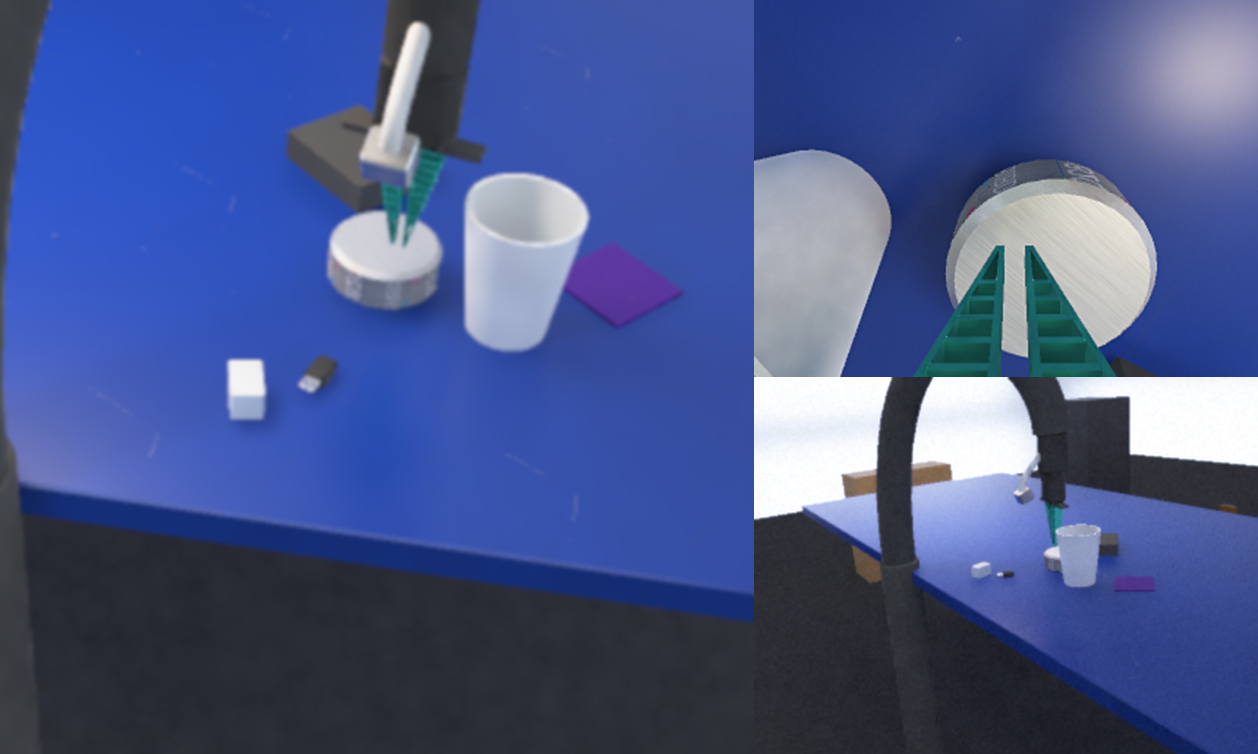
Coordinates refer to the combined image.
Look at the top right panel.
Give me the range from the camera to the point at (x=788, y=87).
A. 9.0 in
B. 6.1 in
B.
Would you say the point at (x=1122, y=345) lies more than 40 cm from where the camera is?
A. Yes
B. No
B.
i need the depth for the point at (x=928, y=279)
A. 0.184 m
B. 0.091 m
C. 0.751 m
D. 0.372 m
A.
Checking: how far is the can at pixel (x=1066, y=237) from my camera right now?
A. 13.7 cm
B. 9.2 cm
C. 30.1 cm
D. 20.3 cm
A.
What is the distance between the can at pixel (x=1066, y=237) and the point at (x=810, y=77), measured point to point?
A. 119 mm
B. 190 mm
A.
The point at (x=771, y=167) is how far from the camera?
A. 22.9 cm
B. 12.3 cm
B.
